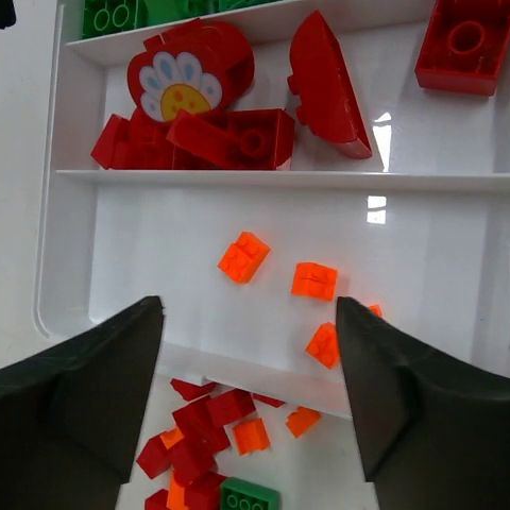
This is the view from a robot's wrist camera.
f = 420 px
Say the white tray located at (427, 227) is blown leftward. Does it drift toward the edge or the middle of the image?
the middle
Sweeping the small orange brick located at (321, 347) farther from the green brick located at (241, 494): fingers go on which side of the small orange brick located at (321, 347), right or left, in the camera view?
left
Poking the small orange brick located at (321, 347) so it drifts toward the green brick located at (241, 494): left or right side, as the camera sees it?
right
